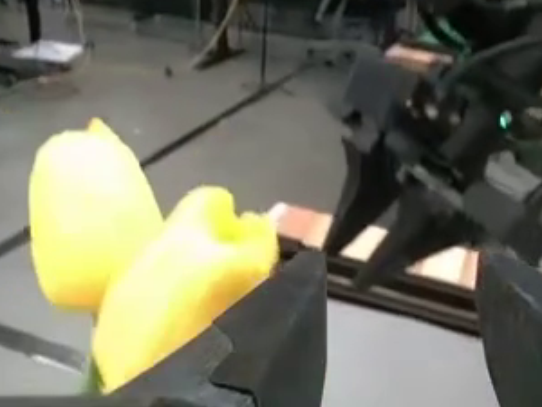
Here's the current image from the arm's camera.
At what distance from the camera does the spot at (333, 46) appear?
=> 475.3 cm.
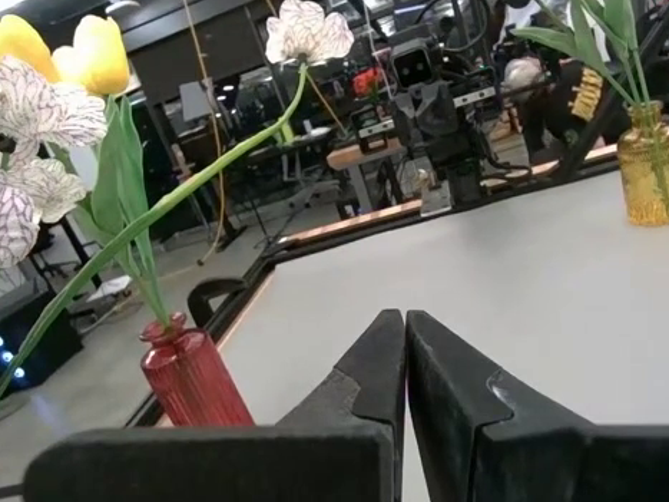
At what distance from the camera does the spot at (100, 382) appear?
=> 284.9 cm.
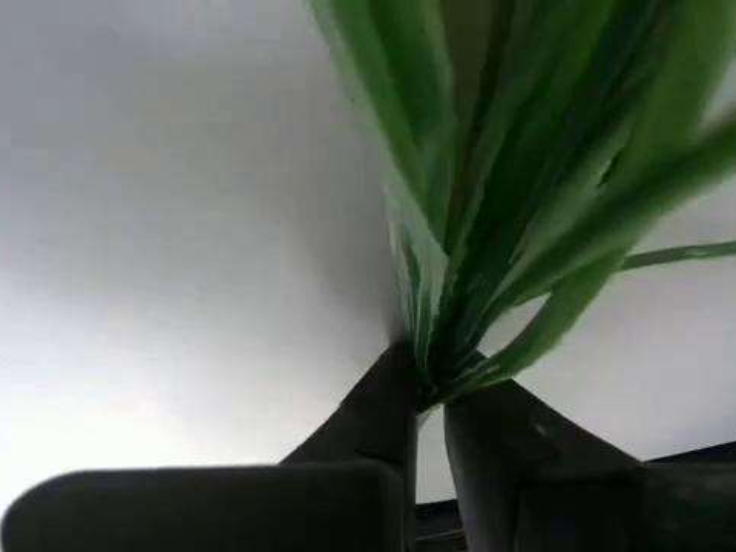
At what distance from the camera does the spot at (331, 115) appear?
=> 6.4 cm.
